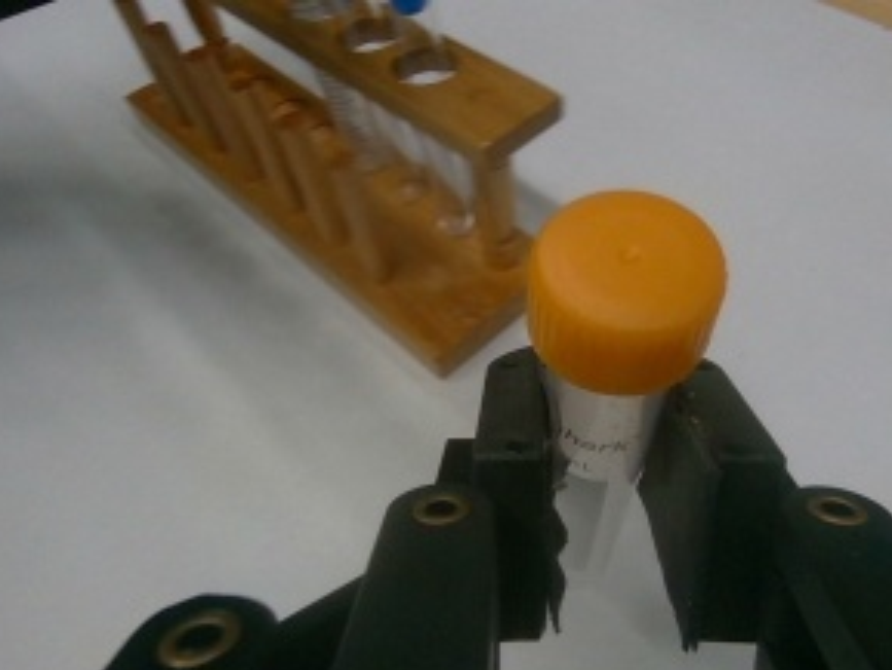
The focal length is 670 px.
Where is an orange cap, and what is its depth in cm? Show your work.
Position in the image: (628, 260)
Edge pixels: (626, 192), (626, 393)
Size in pixels = 393 − 192 = 201 px
True size ≈ 1.8 cm
Depth = focal length × true size ÷ size in pixels = 670 × 1.8 ÷ 201 = 6.0 cm
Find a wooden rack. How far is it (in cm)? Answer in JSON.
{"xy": [390, 205], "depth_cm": 28.5}
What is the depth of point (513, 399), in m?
0.087
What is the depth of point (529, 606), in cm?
8.1
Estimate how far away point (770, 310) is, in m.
0.265
